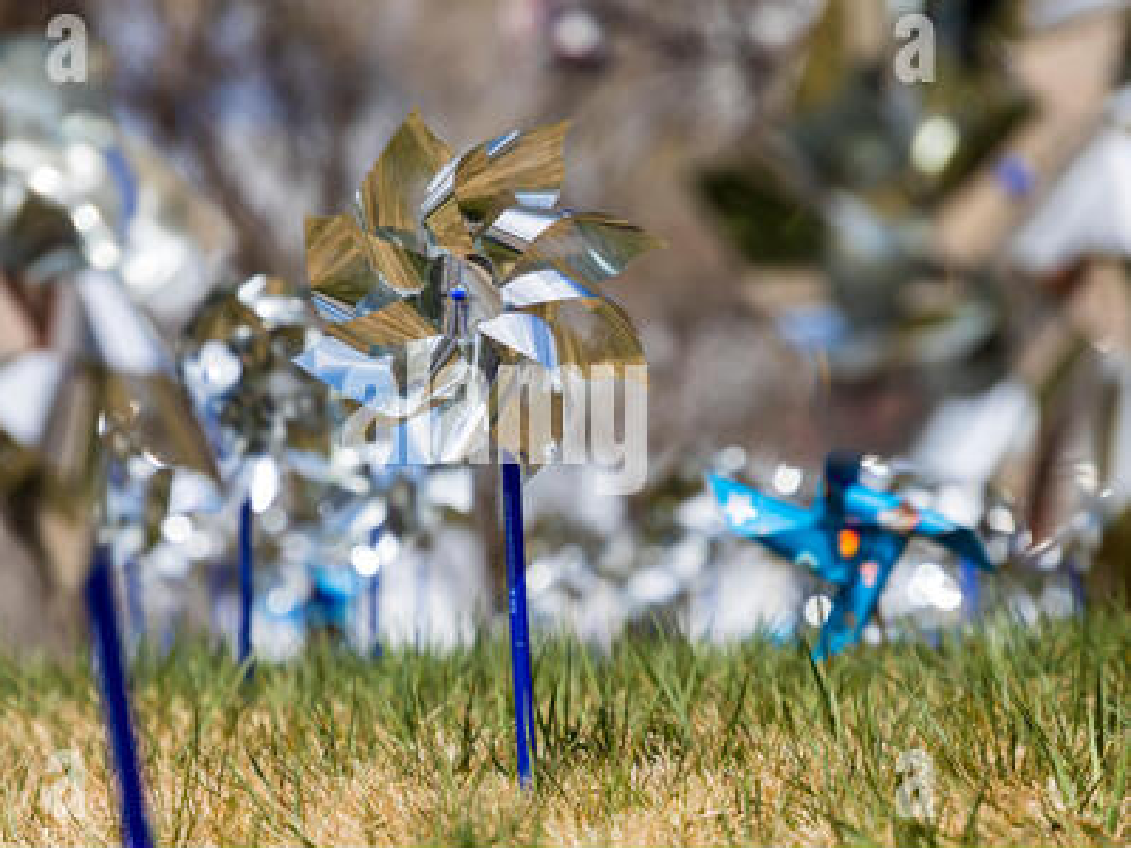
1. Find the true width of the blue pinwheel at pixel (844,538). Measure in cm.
Around 14.4 cm across.
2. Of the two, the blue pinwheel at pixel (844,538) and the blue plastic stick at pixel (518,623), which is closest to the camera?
The blue plastic stick, by the look of it.
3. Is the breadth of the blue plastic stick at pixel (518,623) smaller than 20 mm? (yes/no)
yes
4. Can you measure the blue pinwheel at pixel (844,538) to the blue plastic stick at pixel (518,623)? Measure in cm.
About 28.5 cm apart.
